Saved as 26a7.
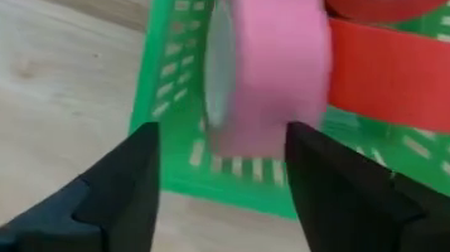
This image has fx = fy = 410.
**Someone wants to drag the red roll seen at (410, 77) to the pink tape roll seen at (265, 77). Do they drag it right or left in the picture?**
Left

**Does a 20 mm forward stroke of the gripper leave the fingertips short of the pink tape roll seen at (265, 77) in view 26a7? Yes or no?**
No

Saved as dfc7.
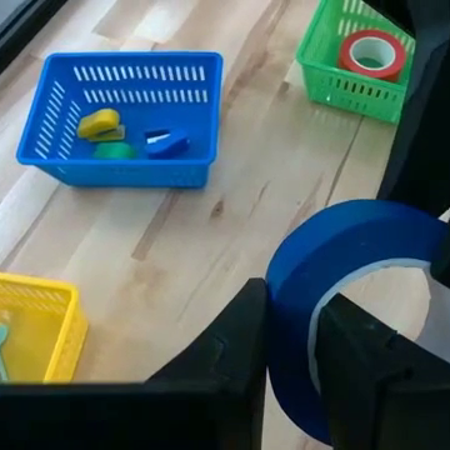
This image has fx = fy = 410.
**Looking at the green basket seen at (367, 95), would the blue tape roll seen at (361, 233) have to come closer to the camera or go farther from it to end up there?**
Farther

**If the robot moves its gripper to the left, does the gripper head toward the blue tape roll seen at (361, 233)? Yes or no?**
No

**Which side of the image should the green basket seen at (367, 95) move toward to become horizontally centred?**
Left

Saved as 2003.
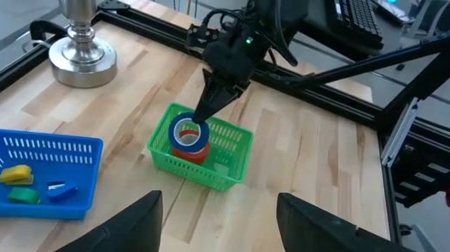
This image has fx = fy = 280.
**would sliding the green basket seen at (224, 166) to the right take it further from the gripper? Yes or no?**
Yes

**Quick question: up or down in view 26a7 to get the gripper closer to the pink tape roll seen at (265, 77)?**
Up

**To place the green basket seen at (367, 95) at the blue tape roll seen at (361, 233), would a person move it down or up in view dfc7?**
Down

